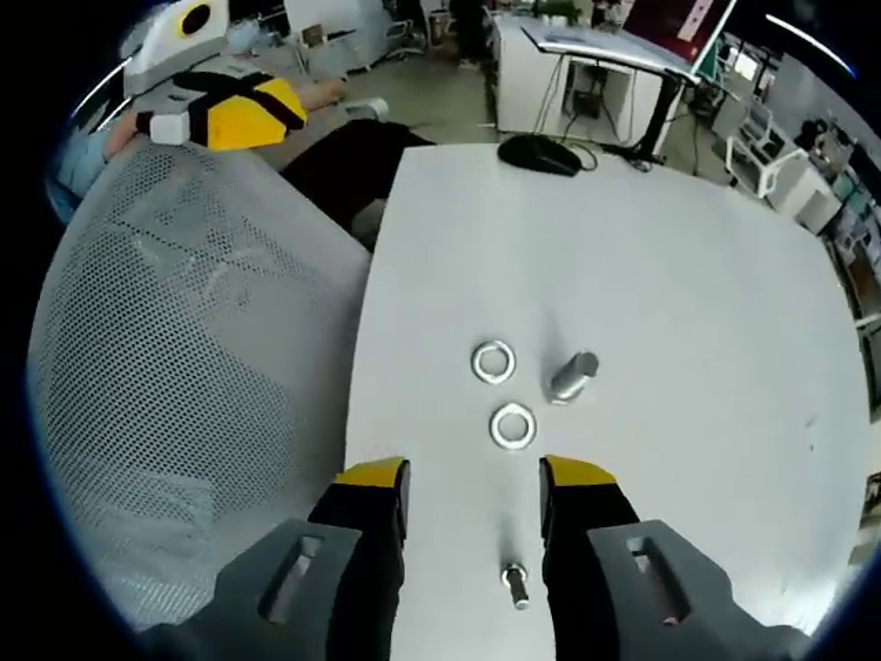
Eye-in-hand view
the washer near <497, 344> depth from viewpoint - 237 millimeters
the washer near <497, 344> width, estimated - 35 millimeters
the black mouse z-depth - 316 millimeters
